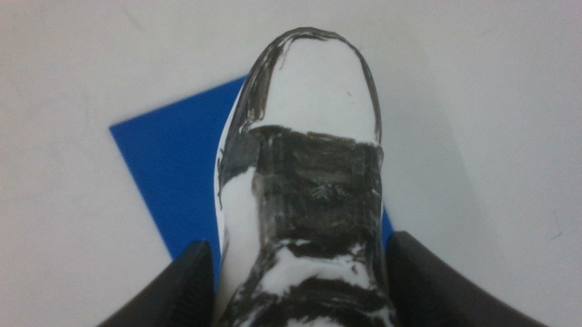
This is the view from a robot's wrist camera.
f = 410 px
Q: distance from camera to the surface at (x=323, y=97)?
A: 11.1 cm
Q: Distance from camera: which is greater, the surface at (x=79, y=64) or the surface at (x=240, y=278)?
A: The surface at (x=79, y=64)
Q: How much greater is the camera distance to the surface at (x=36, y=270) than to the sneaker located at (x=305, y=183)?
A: 6.9 cm
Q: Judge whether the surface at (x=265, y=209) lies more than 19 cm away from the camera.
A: No
